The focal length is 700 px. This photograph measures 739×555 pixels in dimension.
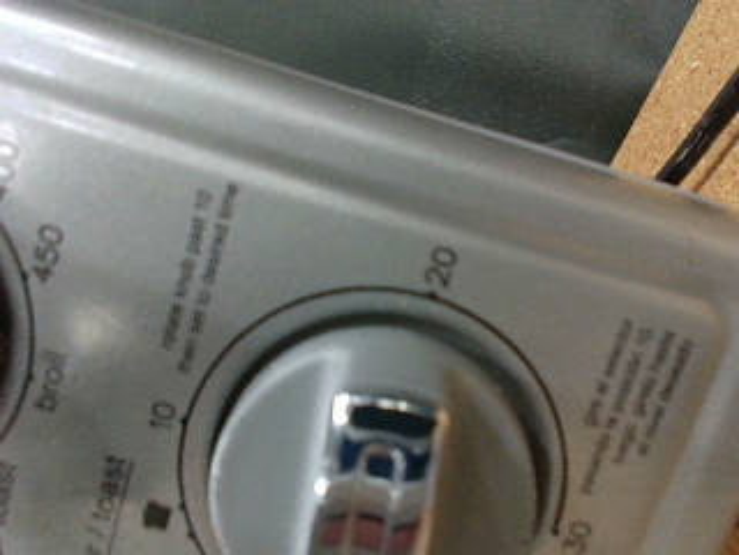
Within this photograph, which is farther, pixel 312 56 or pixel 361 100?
pixel 312 56

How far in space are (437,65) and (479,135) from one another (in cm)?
25.1

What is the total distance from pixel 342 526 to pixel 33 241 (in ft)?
0.143

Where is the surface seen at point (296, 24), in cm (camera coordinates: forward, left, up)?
(30.9, 3.7, 11.0)

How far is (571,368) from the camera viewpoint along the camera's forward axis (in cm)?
7.6

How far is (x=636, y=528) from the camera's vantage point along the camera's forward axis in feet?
0.265

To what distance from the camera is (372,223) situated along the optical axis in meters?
0.073

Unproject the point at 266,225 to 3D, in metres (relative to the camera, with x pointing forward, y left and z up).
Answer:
(0.074, 0.012, 0.005)

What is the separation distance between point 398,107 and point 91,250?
0.036 m

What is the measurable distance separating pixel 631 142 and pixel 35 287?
0.920ft

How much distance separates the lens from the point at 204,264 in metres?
0.075

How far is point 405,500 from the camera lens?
68 millimetres

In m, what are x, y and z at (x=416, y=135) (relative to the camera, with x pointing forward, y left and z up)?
(0.073, -0.004, 0.015)

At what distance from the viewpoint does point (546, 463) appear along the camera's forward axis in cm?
7.9

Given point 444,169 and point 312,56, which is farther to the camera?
point 312,56

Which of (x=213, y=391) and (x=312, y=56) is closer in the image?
(x=213, y=391)

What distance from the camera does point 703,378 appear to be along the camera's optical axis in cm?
7.8

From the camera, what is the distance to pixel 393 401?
0.227 feet

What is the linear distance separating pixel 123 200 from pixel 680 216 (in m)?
0.059

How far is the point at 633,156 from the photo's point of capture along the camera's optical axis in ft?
0.991

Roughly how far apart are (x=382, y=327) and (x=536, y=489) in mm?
25
